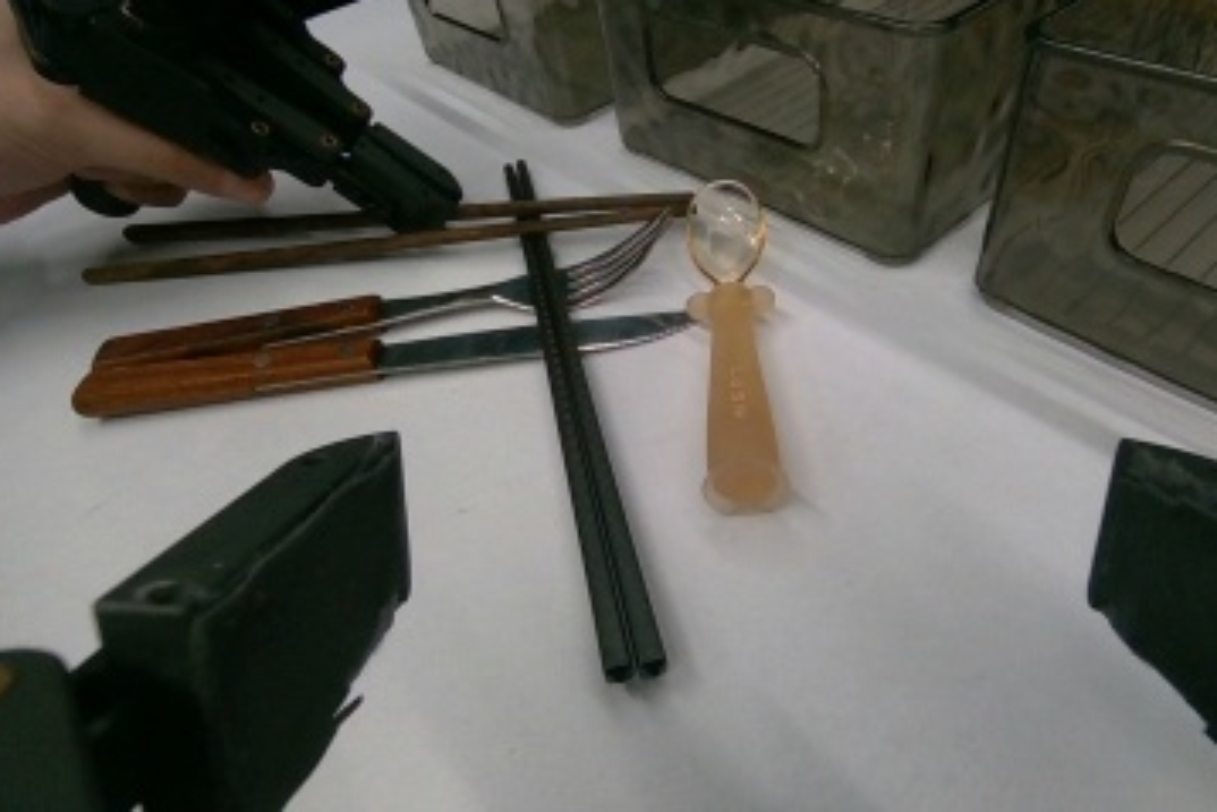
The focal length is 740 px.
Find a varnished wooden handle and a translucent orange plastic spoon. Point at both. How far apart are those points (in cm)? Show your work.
Varnished wooden handle: pixel (188, 382), depth ≈ 23.4 cm
Translucent orange plastic spoon: pixel (746, 487), depth ≈ 18.2 cm
Gap in the image plane ≈ 17.4 cm
Depth gap = 23.4 - 18.2 = 5.2 cm
Distance = sqrt(gap in the image plane^2 + depth gap^2) = sqrt(17.4^2 + 5.2^2) = 18.2 cm
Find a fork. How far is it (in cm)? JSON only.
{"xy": [358, 314], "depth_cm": 24.8}
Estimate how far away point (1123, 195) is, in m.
0.175
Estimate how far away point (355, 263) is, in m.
0.288
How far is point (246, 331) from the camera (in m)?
0.248
